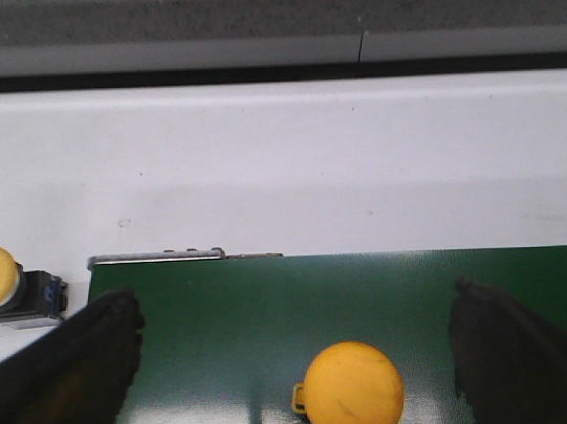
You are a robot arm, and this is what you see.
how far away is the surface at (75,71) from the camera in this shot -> 41.6 centimetres.
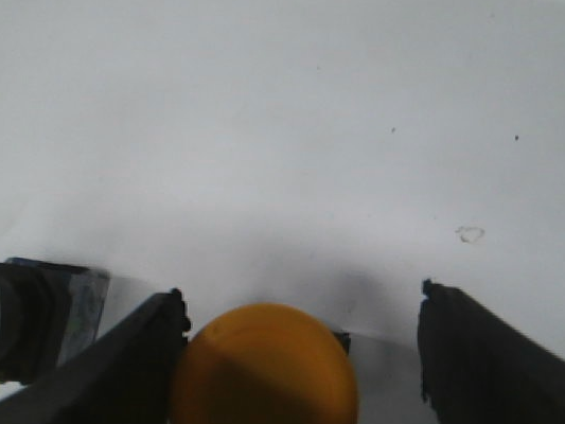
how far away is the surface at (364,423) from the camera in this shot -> 17.3 centimetres.
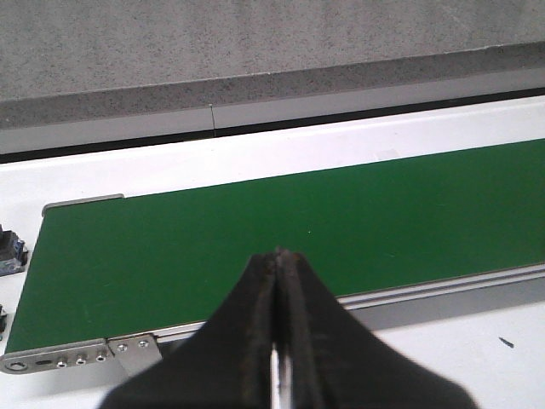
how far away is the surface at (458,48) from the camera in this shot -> 56.5 centimetres.
